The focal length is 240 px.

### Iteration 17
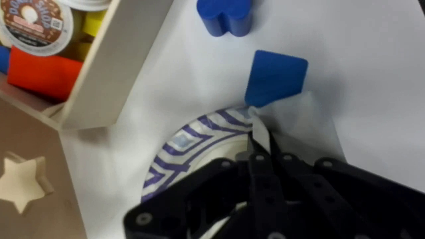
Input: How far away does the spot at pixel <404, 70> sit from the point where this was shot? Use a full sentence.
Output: The range from the camera to the spot at pixel <404, 70> is 182 mm.

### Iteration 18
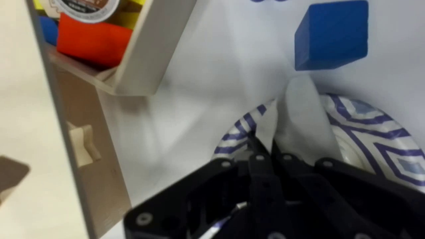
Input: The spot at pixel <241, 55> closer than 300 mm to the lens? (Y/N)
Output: Y.
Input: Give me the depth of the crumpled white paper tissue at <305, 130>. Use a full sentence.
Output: The z-distance from the camera to the crumpled white paper tissue at <305, 130> is 158 mm.
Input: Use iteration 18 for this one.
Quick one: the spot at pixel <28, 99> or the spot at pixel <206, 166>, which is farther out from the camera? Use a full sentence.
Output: Comparing the spot at pixel <206, 166> with the spot at pixel <28, 99>, the object at greater depth is the spot at pixel <206, 166>.
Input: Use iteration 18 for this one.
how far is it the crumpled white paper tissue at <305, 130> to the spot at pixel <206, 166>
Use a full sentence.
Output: The direct distance between the crumpled white paper tissue at <305, 130> and the spot at pixel <206, 166> works out to 75 mm.
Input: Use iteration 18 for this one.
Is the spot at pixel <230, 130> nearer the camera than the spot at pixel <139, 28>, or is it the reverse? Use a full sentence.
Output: Of the spot at pixel <230, 130> and the spot at pixel <139, 28>, the camera is closer to the spot at pixel <139, 28>.
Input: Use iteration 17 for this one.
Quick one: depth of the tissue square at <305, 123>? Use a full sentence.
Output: The range from the camera to the tissue square at <305, 123> is 157 mm.
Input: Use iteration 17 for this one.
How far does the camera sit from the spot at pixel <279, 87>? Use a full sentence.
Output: Measured from the camera, the spot at pixel <279, 87> is 144 mm away.
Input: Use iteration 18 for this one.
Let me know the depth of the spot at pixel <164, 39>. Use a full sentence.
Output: Measured from the camera, the spot at pixel <164, 39> is 186 mm away.
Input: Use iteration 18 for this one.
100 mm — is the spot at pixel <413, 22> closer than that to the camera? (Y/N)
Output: N.
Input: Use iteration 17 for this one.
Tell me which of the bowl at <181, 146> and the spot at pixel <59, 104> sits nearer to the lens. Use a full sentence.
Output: Looking at the bowl at <181, 146> and the spot at pixel <59, 104>, what sits nearer the lens is the spot at pixel <59, 104>.
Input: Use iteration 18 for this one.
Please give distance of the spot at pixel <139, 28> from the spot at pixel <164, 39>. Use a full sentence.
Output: The Euclidean distance from the spot at pixel <139, 28> to the spot at pixel <164, 39> measures 35 mm.
